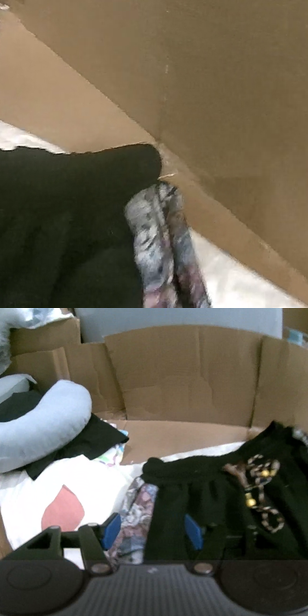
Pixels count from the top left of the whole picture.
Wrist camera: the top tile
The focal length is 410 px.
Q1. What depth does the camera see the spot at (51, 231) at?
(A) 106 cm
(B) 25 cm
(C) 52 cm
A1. B

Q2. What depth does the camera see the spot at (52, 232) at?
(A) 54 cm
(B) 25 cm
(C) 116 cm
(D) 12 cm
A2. B

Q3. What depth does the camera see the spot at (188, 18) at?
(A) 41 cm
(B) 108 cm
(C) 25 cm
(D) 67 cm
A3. C

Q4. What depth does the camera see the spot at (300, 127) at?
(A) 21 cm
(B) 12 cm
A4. A

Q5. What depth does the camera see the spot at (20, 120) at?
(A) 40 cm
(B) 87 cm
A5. A

